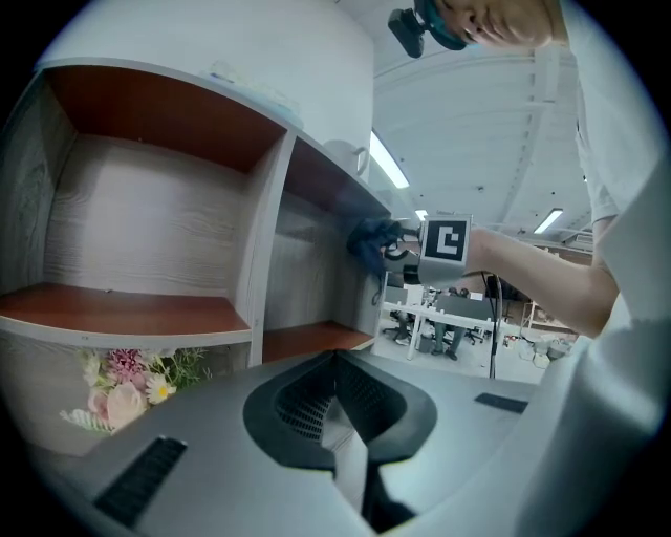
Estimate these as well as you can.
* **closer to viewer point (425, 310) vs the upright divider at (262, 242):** upright divider at (262, 242)
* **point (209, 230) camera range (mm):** 191
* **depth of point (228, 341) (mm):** 114
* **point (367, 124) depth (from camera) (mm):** 464
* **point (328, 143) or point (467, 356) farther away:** point (467, 356)
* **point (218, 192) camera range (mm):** 193
